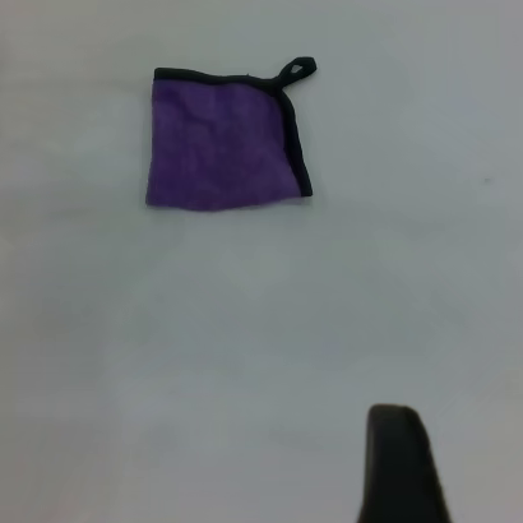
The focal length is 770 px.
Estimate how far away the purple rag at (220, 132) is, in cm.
56.7
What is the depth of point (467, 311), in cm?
51.6
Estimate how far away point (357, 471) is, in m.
0.46
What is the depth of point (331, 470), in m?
0.47
